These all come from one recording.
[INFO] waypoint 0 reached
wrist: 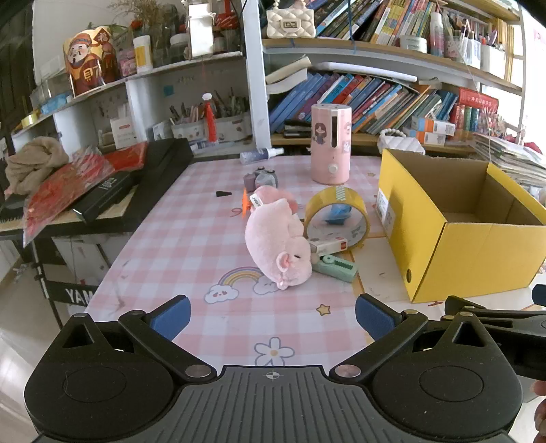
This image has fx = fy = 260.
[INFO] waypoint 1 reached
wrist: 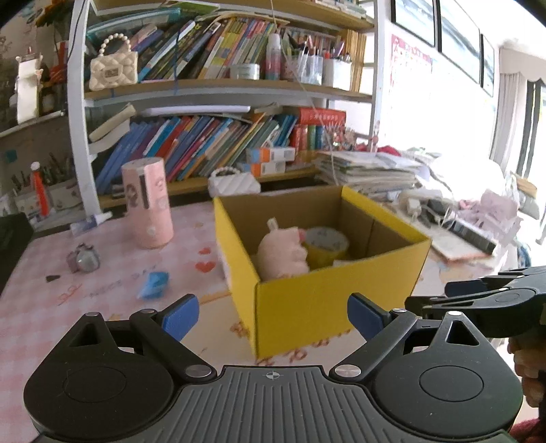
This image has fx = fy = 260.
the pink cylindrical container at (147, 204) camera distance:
413 millimetres.
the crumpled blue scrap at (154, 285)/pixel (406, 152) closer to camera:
The crumpled blue scrap at (154, 285).
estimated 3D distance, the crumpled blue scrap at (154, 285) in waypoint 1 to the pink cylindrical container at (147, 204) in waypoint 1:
158 millimetres.
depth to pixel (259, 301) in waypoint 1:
219 millimetres.
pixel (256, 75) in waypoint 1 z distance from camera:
596 millimetres.
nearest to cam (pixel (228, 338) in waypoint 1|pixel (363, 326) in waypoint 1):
Pixel (363, 326) in waypoint 1.
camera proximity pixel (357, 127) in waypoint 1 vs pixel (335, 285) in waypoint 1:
Pixel (335, 285) in waypoint 1.
